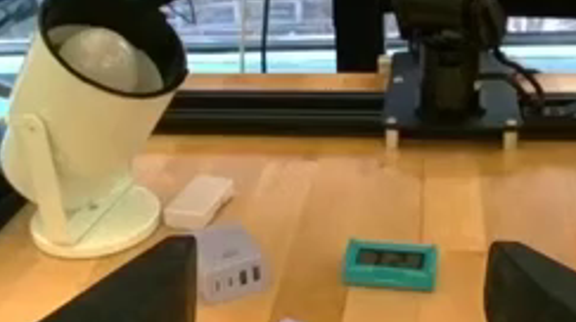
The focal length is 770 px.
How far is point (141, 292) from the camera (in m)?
0.085
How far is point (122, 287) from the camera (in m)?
0.087
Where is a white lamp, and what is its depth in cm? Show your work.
Position in the image: (105, 62)
Edges: (10, 108), (150, 133)
Apparent size = sqrt((150 - 10)^2 + (133 - 108)^2) = 142 px
Real size: about 9.6 cm
Depth = focal length * real size / apparent size = 770 * 9.6 / 142 = 52.1 cm
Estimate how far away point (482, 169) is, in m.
0.663
